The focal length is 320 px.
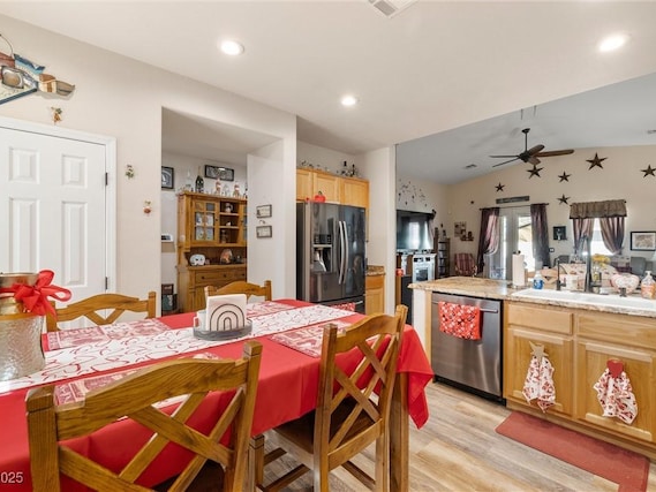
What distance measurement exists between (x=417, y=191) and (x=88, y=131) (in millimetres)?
6841

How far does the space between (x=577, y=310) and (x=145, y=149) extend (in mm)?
3248

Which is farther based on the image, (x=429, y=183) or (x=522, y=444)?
(x=429, y=183)

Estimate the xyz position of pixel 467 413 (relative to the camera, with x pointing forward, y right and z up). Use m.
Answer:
(2.40, 1.05, -1.25)

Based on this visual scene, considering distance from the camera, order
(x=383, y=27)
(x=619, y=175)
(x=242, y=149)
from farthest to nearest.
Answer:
(x=619, y=175), (x=242, y=149), (x=383, y=27)

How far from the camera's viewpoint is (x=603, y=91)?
3803 millimetres

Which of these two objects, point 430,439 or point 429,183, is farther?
point 429,183

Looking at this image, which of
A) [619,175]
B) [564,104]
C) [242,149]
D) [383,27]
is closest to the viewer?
[383,27]

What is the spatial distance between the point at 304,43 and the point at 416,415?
2.34 m

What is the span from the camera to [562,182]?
23.3ft

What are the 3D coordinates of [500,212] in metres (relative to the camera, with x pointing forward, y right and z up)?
(7.97, 4.32, 0.83)

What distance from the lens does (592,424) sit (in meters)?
2.06

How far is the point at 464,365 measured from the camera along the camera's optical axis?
8.76 feet

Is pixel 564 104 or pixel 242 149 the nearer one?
pixel 242 149

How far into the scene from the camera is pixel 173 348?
47.9 inches

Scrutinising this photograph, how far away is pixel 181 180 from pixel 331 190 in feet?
7.92

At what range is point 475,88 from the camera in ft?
8.98

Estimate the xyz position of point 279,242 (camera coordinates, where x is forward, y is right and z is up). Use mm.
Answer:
(3341, -505, 36)

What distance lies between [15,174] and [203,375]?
2141 millimetres

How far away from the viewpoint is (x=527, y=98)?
289cm

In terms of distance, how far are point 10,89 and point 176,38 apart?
102 cm

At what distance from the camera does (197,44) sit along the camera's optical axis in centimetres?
215

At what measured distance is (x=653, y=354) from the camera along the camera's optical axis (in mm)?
1840
